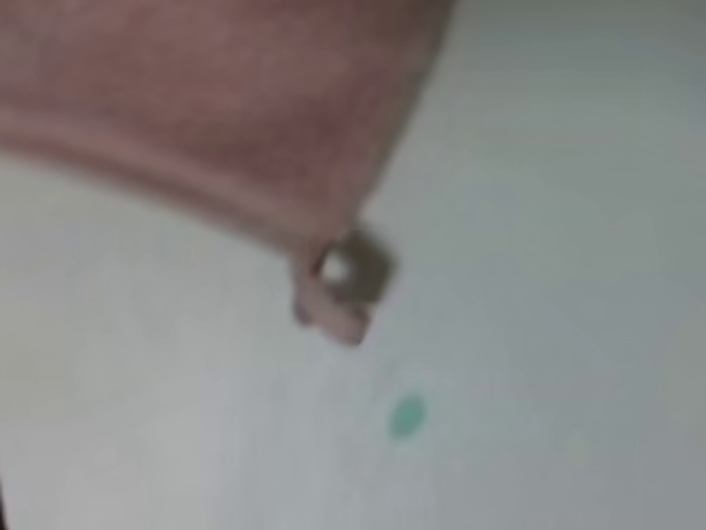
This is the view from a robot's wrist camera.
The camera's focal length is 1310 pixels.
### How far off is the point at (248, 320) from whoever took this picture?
approx. 0.251 metres

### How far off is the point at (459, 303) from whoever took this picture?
approx. 0.247 metres

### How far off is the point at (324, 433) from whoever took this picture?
approx. 0.255 metres

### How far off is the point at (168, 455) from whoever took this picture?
approx. 0.258 metres

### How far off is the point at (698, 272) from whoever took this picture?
approx. 0.243 metres

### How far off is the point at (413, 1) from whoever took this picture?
approx. 0.234 metres

